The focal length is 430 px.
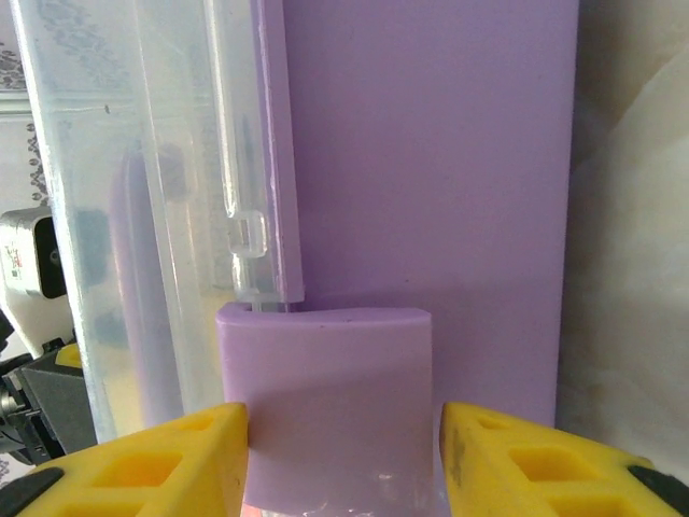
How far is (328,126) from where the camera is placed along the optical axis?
0.287ft

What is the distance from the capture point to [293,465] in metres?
0.086

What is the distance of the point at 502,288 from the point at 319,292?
0.144 feet

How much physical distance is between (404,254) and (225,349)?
44mm

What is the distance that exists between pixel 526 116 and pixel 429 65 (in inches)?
0.99

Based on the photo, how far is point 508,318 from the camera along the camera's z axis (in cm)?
10.3

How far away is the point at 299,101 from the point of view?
0.278ft

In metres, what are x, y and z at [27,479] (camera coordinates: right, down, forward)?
(-0.046, 0.032, 0.061)

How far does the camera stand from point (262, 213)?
85 mm

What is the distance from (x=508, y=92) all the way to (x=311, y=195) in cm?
4.9

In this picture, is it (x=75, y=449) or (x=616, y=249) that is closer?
(x=616, y=249)

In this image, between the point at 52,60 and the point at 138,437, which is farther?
the point at 52,60

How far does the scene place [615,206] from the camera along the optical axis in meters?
0.110

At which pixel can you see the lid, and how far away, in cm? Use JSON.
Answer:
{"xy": [129, 215], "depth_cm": 10.0}

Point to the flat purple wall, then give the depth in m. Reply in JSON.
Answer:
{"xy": [431, 140], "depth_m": 0.092}

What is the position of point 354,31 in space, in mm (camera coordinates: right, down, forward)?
(2, -46, 84)

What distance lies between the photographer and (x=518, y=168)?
0.314ft

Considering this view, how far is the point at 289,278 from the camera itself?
0.288 feet
